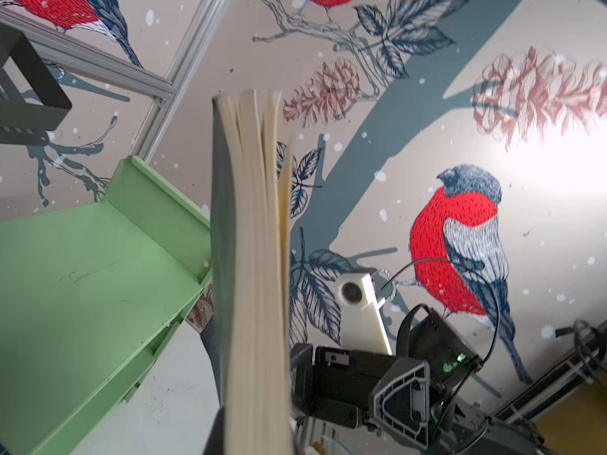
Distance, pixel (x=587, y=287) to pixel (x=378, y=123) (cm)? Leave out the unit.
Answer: 49.0
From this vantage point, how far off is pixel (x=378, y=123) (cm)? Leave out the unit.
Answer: 70.6
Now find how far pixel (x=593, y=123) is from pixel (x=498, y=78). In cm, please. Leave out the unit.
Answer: 16.8
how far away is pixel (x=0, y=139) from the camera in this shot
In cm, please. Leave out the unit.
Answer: 30.9
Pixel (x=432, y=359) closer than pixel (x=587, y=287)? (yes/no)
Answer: yes
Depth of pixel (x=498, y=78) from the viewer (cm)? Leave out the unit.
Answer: 66.1
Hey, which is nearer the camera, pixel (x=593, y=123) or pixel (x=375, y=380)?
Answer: pixel (x=375, y=380)
